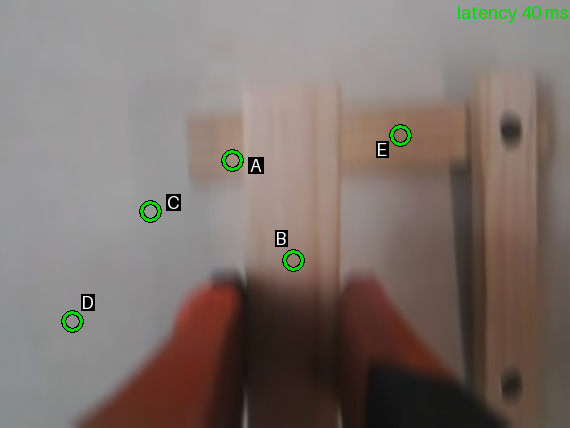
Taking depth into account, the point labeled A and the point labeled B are 66 millimetres apart.
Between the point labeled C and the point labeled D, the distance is 33 millimetres.
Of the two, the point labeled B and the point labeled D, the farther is the point labeled D.
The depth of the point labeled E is 180 millimetres.
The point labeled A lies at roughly 170 millimetres from the camera.
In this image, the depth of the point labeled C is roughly 169 millimetres.
